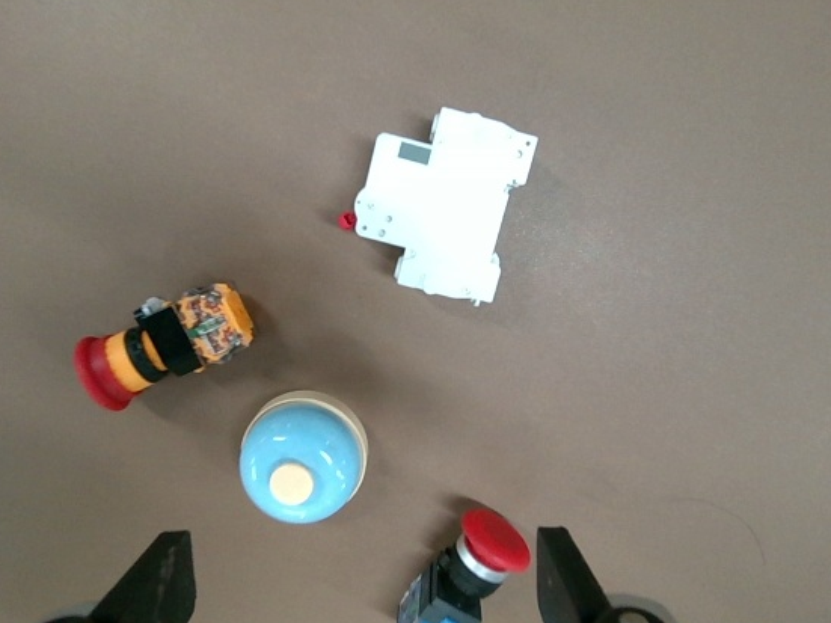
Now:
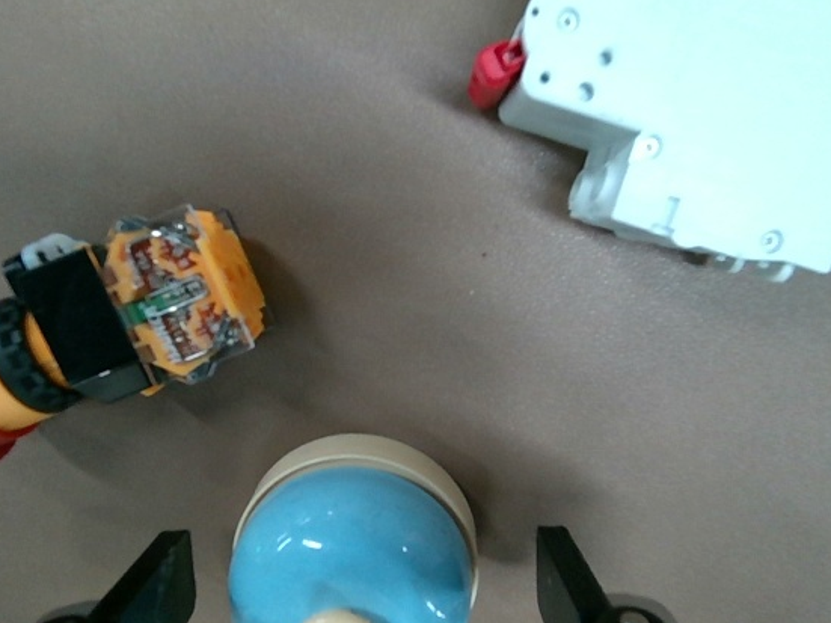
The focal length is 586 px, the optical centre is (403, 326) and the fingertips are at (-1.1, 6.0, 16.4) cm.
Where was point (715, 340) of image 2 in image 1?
[463, 331]
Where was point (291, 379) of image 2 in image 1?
[267, 363]
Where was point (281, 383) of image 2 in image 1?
[262, 365]
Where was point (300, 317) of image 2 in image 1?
[271, 331]
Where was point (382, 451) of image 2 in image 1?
[314, 397]
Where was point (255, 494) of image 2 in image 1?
[251, 423]
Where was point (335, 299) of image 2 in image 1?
[287, 322]
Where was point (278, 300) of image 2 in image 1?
[259, 324]
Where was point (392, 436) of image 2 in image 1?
[320, 391]
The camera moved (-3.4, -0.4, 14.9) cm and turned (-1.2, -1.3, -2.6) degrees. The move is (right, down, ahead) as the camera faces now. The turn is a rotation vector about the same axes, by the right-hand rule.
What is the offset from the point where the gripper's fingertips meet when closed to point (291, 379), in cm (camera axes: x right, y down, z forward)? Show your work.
In image 1: (267, 363)
Lens distortion: small
With the camera's turn undone = (267, 363) rotated by (1.2, 1.3, 2.6) degrees = (280, 345)
Shift in y = 345 − 379 = -34 px
Pixels from centre = 345 − 326 = 19 px
Depth = (focal length × move down − pixels from centre × move ahead) / shift = (586 × (-0.4) − 19 × 14.9) / (-34) = (-234.4 − 283.1) / (-34) = -517.5 / (-34) = 15.2 cm
Right of the camera = (x − centre x) × depth / focal length = (291 − 403) × 15.2 / 586 = -2.9 cm
Down from the camera = (y − centre y) × depth / focal length = (379 − 326) × 15.2 / 586 = 1.4 cm
Offset = (right, down, depth) − fingertips = (-2.9, 1.4, 15.2) − (-1.1, 6.0, 16.4) = (-1.8, -4.6, -1.2) cm
Between the fingers? no
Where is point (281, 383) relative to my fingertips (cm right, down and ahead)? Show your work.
In image 1: (262, 365)
Lens distortion: small
With the camera's turn undone = (262, 365) rotated by (1.2, 1.3, 2.6) degrees = (275, 346)
Shift in y = 346 − 383 = -37 px
Pixels from centre = 346 − 326 = 20 px
Depth = (focal length × move down − pixels from centre × move ahead) / shift = (586 × (-0.4) − 20 × 14.9) / (-37) = (-234.4 − 298) / (-37) = -532.4 / (-37) = 14.4 cm
Right of the camera = (x − centre x) × depth / focal length = (281 − 403) × 14.4 / 586 = -3.0 cm
Down from the camera = (y − centre y) × depth / focal length = (383 − 326) × 14.4 / 586 = 1.4 cm
Offset = (right, down, depth) − fingertips = (-3.0, 1.4, 14.4) − (-1.1, 6.0, 16.4) = (-1.9, -4.6, -2.0) cm
Between the fingers? no
